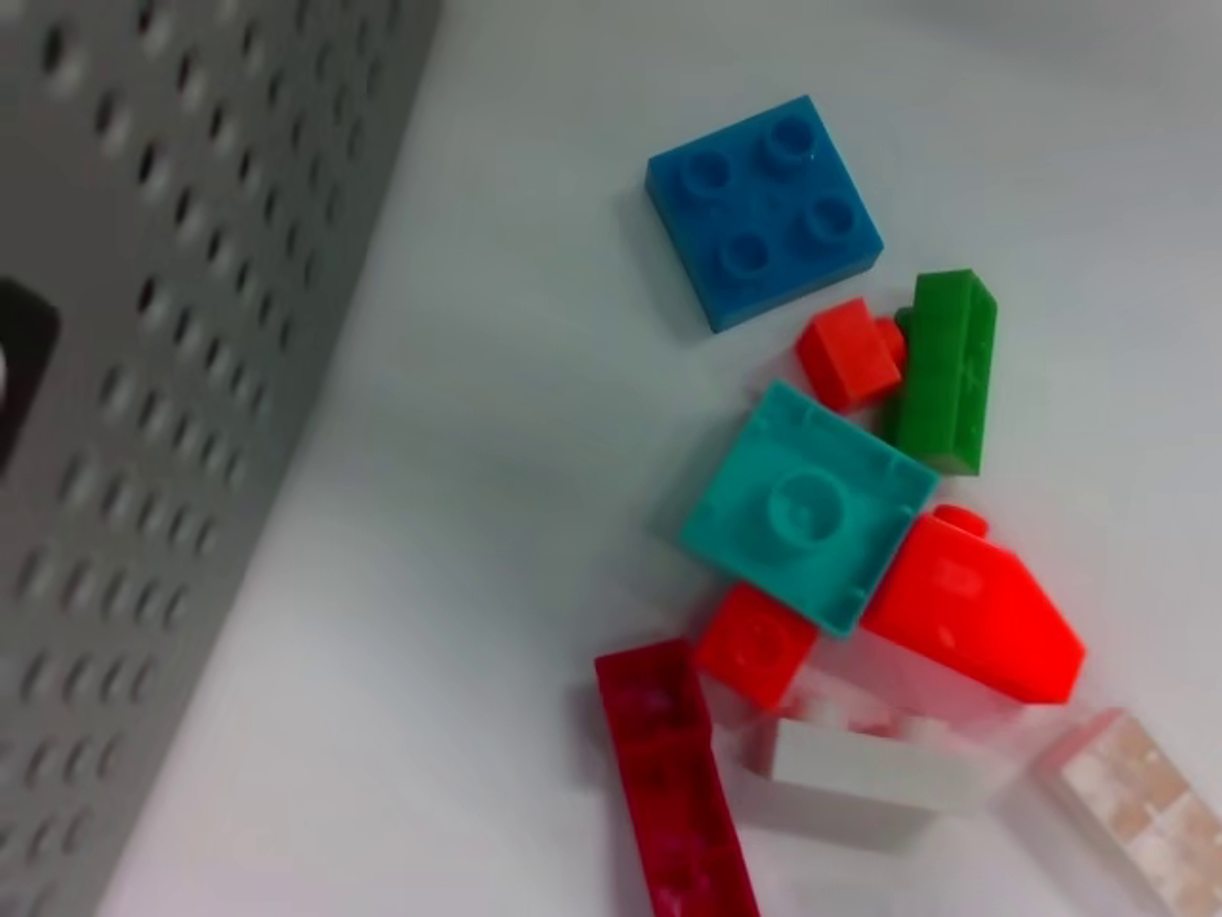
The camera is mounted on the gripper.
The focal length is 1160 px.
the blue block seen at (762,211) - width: 3 centimetres
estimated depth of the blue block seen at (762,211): 20 centimetres
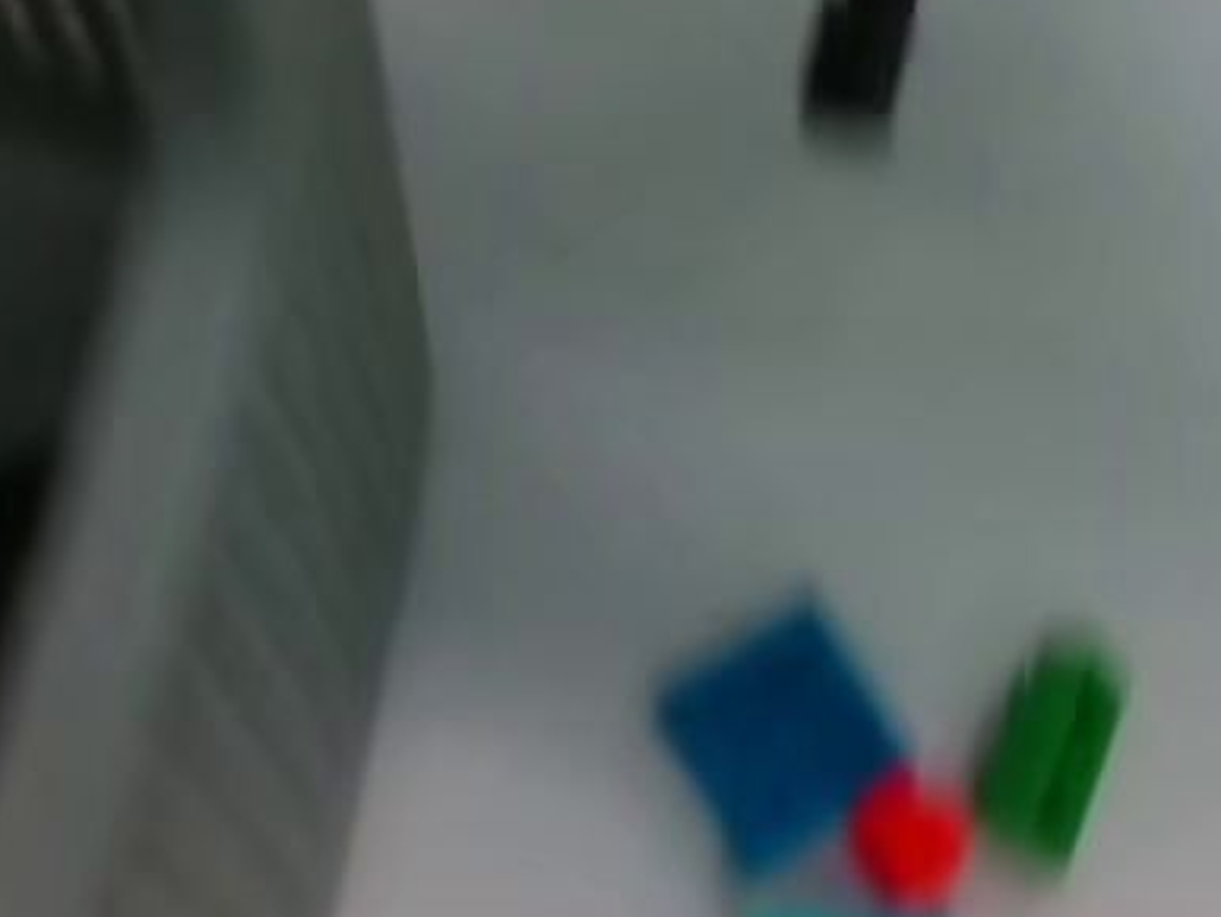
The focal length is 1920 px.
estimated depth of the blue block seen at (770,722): 31 centimetres
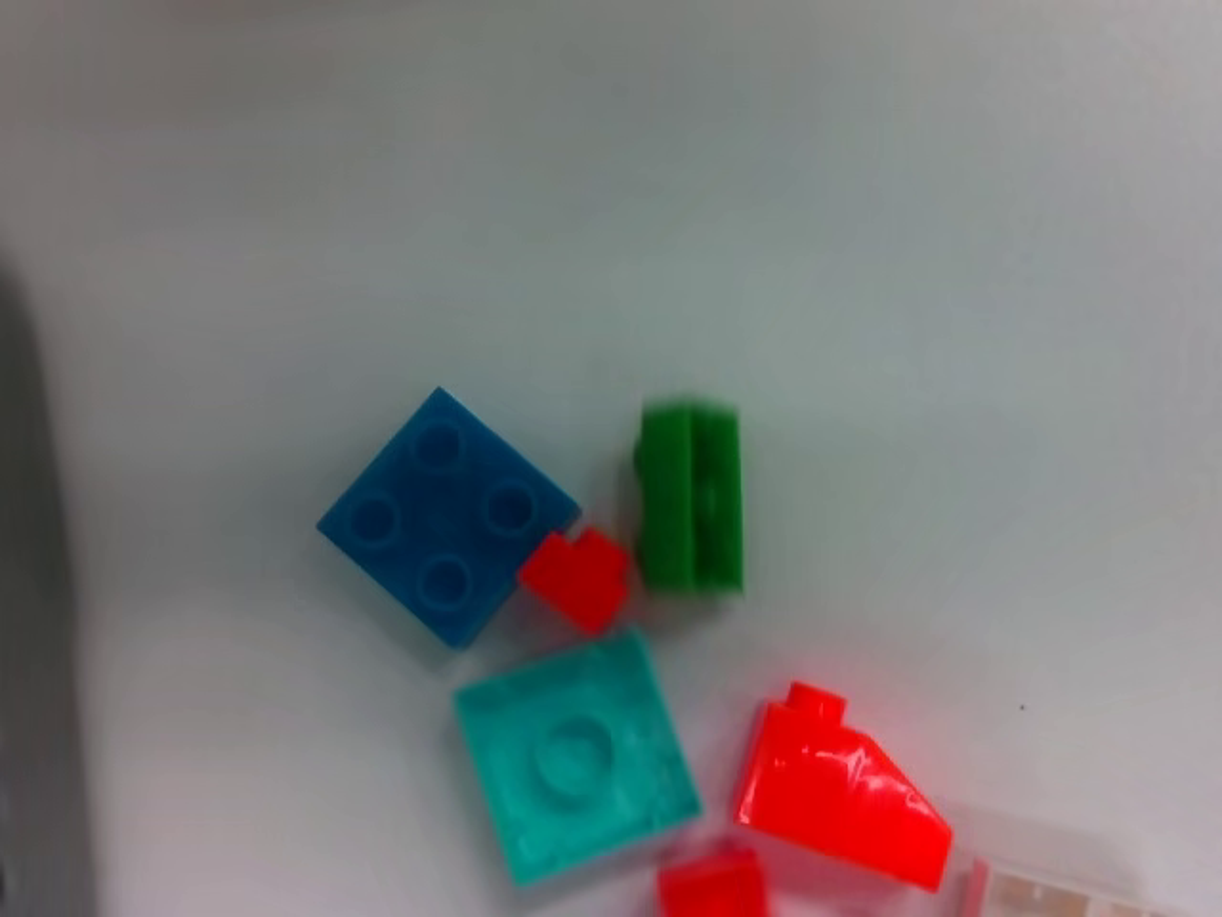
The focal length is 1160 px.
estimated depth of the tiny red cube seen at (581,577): 18 centimetres
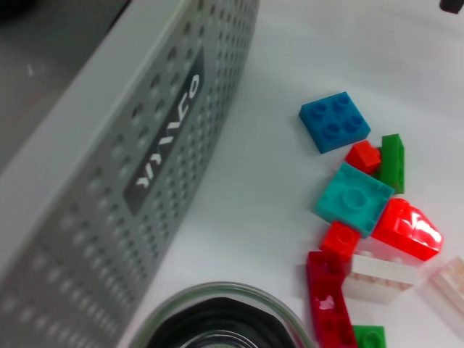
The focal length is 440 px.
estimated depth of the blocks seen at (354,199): 24 centimetres
